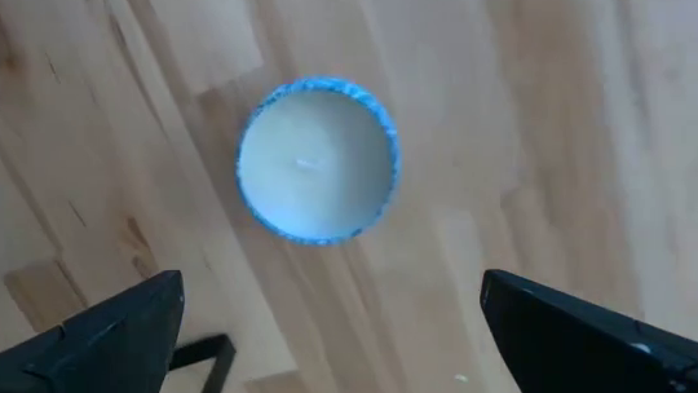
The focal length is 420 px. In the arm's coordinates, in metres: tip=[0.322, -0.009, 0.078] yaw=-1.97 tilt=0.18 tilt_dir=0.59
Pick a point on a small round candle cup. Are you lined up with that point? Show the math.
Small round candle cup: at (317, 160)
Where the gripper would land: (350, 225)
Gap right in the picture ~ -0.014 m
Gap up in the picture ~ 0.023 m
Picture right, in the arm's axes = (cos(yaw), sin(yaw)) = (cos(-1.97), sin(-1.97)) = (-0.389, -0.921)
Picture up, in the arm's axes = (-sin(yaw), cos(yaw)) = (0.921, -0.389)
Move = gap right * picture right + gap up * picture up = -0.014 * (-0.389, -0.921) + 0.023 * (0.921, -0.389) = (0.027, 0.004) m
Goal = tip + move = (0.322, -0.009) + (0.027, 0.004) = (0.349, -0.005) m
Distance to move = sqrt(0.027**2 + 0.004**2) = 0.027 m
Lined up (within 0.02 m)? 0.027 >= 0.02, so no
